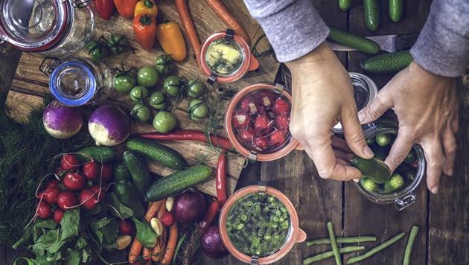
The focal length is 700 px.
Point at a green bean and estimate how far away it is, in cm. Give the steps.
Location: (341, 240)
Endpoints: (306, 243), (375, 238)
Size in the image = sqrt((375 - 306)^2 + (243 - 238)^2) = 69 px
True size ≈ 9.8 cm
Depth = focal length * true size / size in the image = 700 * 9.8 / 69 = 99.4 cm
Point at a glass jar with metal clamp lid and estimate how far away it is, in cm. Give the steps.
Location: (78, 80)
Endpoints: (39, 68), (112, 88)
Size in the image = sqrt((112 - 39)^2 + (88 - 68)^2) = 76 px
True size ≈ 10.1 cm
Depth = focal length * true size / size in the image = 700 * 10.1 / 76 = 93.0 cm
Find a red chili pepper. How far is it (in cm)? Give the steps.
Location: (188, 137)
Endpoints: (136, 135), (232, 144)
Size in the image = sqrt((232 - 136)^2 + (144 - 135)^2) = 96 px
True size ≈ 13.4 cm
Depth = focal length * true size / size in the image = 700 * 13.4 / 96 = 97.7 cm
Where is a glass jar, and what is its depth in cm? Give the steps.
Location: (412, 186)
Endpoints: (383, 119), (403, 209)
Size in the image = sqrt((403 - 383)^2 + (209 - 119)^2) = 92 px
True size ≈ 12.4 cm
Depth = focal length * true size / size in the image = 700 * 12.4 / 92 = 94.3 cm
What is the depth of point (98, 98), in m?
0.97
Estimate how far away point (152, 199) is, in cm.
98.0
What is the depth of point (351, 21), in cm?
97.8
